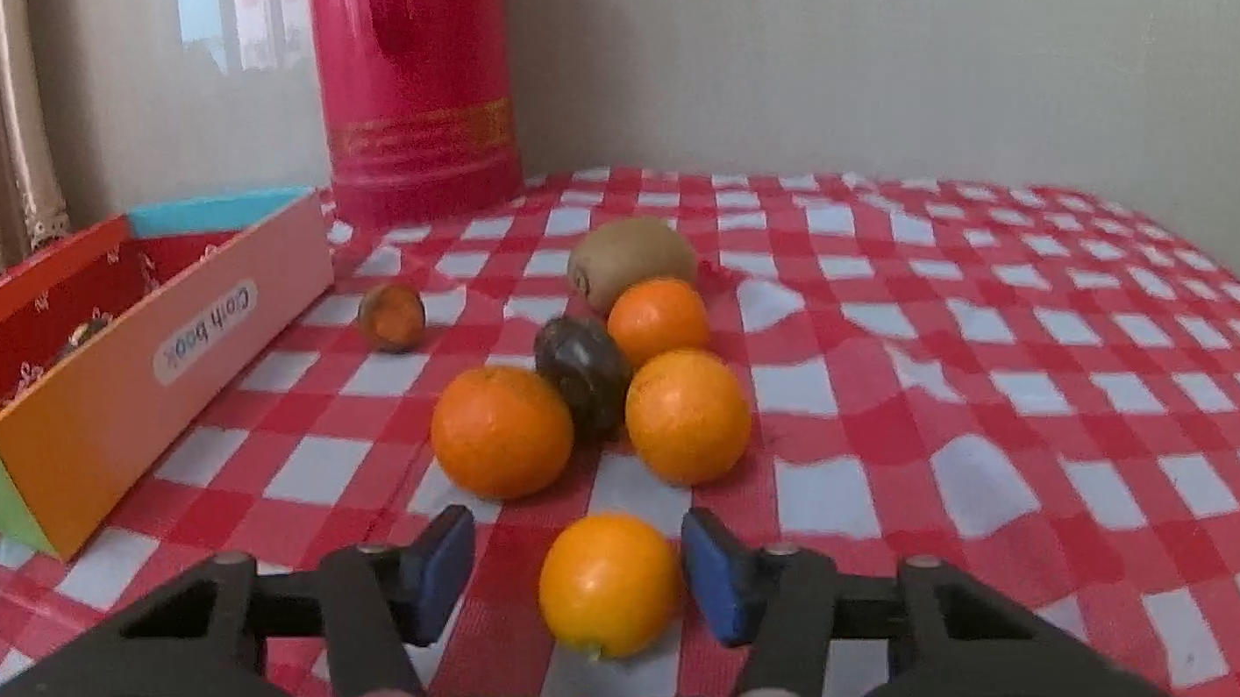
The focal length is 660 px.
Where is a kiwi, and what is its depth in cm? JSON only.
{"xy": [630, 260], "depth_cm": 27.3}
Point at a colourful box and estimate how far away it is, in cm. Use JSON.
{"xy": [116, 420], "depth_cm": 19.3}
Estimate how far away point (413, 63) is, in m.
0.387
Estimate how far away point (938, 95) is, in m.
0.472
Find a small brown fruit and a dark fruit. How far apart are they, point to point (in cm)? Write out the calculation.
Small brown fruit: at (392, 317), depth ≈ 27.1 cm
Dark fruit: at (582, 372), depth ≈ 19.7 cm
Offset across the image ≈ 8.4 cm
Depth offset = 27.1 - 19.7 = 7.4 cm
Straight-line distance = √(offset across the image² + depth offset²) = √(8.4² + 7.4²) = 11.2 cm
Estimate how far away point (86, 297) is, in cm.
32.6
